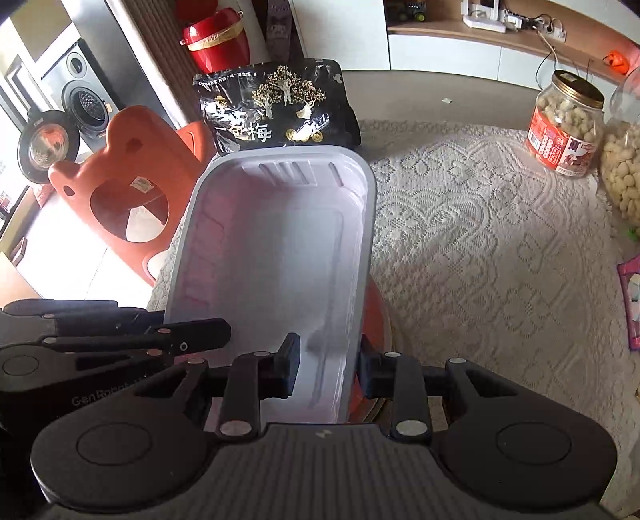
Looking through the camera, the spot at [212, 174] is about 0.153 m away.
The spot at [519, 329] lies at roughly 0.261 m from the camera.
The spot at [263, 377] appears at a camera distance of 0.093 m.
